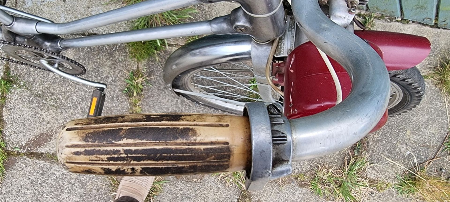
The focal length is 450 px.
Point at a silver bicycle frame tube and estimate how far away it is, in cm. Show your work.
Pixel: (140, 35)
Edges: (59, 45), (224, 24)
Span in pixels = √((224 - 59)² + (45 - 24)²) = 166 px
Physical span ≈ 42.0 cm
Distance from the camera = focal length · physical span / span in pixels = 450 · 42.0 / 166 = 113.9 cm
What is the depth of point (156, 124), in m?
0.605
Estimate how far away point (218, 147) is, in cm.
59.5
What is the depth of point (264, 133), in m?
0.583
